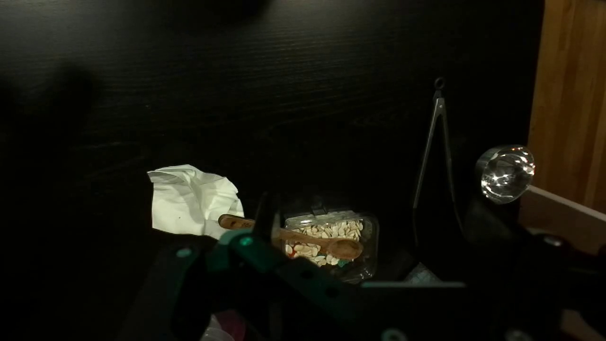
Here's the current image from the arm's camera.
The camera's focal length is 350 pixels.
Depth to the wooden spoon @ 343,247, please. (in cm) 64.8 centimetres
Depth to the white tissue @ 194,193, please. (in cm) 53.5 centimetres
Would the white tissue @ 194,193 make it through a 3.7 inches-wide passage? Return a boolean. false
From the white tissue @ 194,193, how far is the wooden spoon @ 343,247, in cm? 28.8 centimetres
